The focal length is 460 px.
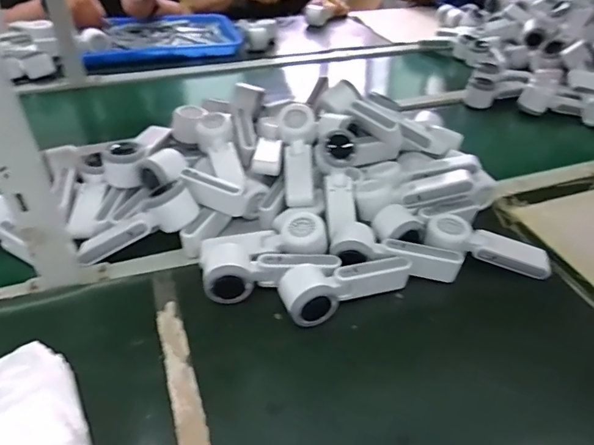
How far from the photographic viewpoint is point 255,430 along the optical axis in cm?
44.7

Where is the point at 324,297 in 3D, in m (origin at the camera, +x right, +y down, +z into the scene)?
(0.032, 0.087, 0.540)

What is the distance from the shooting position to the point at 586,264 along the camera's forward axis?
2.224 ft

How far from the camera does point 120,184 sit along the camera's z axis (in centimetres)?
70.9

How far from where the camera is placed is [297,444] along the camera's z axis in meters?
0.43

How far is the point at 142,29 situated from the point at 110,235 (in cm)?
92.4

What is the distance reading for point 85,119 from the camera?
46.24 inches

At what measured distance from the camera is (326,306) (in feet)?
1.78

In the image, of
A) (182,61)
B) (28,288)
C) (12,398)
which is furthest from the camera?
(182,61)

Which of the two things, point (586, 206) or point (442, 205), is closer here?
point (442, 205)

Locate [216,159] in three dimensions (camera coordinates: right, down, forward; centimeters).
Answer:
(-12.0, -9.4, 69.4)

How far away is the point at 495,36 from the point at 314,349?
1.09 meters

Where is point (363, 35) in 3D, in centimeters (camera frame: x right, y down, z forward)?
(21.8, -60.9, 151.4)

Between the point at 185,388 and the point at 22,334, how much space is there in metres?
0.18

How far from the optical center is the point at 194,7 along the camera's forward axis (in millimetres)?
1610

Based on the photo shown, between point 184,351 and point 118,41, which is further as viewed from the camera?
point 118,41

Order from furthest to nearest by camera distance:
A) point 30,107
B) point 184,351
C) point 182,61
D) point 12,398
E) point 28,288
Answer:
point 182,61 → point 30,107 → point 28,288 → point 184,351 → point 12,398

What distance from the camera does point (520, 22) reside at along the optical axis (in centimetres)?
122.6

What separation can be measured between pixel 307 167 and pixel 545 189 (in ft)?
1.36

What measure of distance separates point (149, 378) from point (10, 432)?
12.8cm

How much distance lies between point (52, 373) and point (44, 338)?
0.05 m

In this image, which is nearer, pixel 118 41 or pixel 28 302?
pixel 28 302

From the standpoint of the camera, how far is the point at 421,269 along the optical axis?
0.59 m
